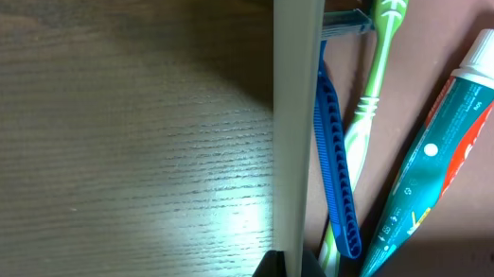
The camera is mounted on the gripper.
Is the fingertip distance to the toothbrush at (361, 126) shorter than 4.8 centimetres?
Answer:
no
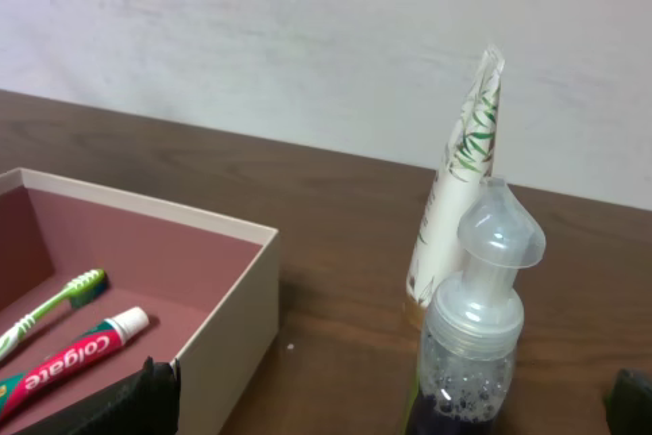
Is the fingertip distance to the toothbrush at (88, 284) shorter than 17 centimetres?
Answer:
no
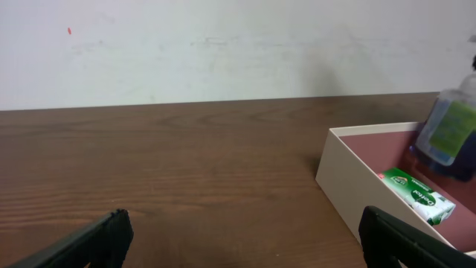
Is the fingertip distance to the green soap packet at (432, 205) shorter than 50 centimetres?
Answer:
yes
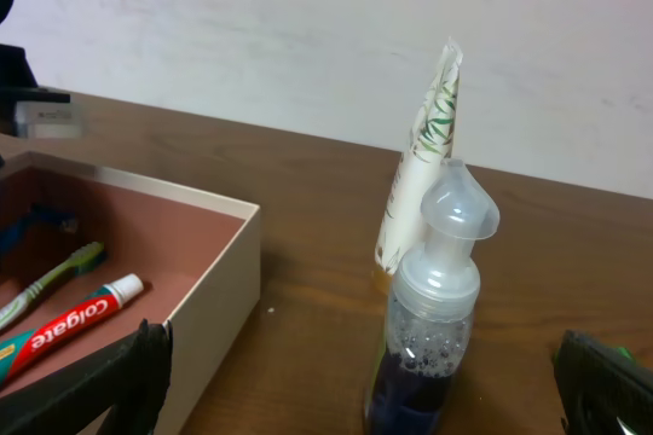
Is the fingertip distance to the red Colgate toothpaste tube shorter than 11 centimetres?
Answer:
no
